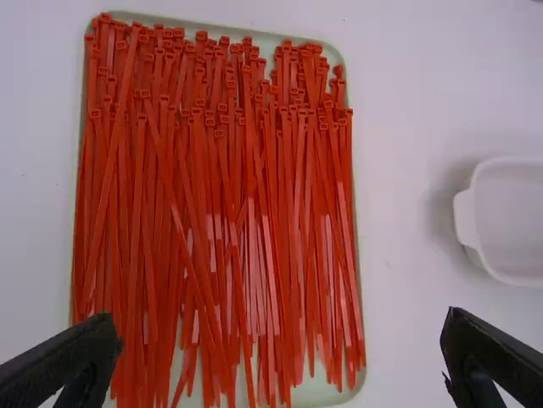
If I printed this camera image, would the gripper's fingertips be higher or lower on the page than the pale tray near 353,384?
Higher
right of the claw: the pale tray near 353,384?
Yep
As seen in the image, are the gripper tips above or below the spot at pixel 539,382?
Above
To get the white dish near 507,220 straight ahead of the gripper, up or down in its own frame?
down
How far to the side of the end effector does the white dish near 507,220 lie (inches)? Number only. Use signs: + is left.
-11.2
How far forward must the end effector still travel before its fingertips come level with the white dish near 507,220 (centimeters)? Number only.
28.9
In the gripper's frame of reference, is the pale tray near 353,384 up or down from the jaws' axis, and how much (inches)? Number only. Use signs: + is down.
8.9
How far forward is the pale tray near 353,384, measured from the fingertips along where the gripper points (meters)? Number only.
0.144
